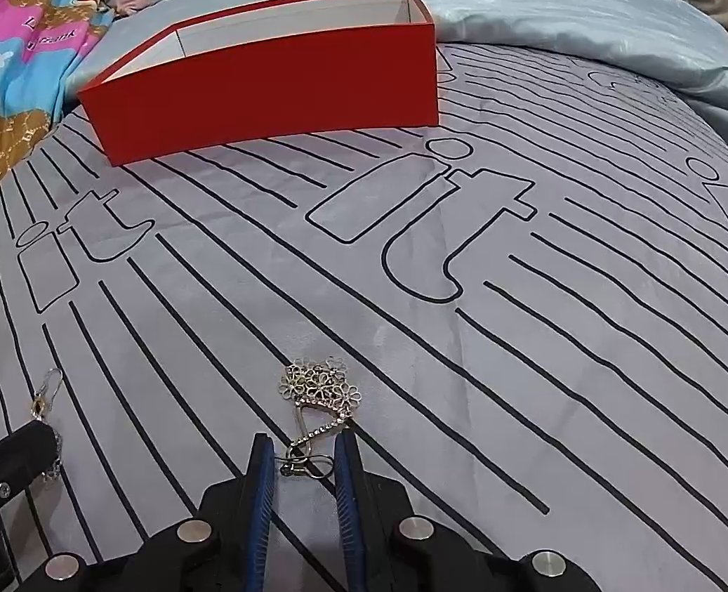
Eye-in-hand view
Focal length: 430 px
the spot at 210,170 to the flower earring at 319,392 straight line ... 16.1 cm
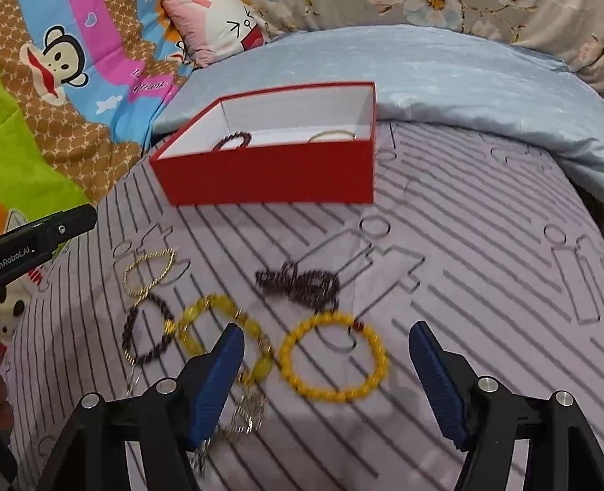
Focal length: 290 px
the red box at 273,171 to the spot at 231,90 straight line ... 35.4 cm
